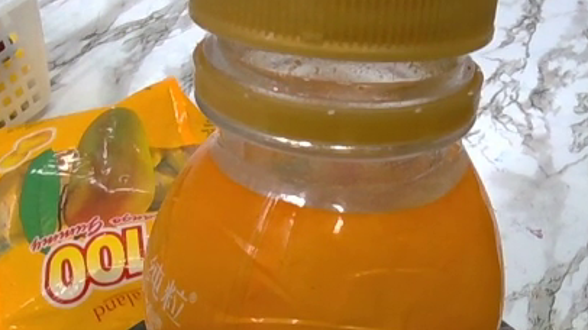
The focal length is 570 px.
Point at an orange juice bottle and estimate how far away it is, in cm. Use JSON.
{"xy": [325, 278], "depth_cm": 7.3}
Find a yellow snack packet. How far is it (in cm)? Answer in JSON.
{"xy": [71, 188], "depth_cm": 28.1}
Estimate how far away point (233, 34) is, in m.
0.063
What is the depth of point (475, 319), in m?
0.085
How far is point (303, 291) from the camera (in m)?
0.073
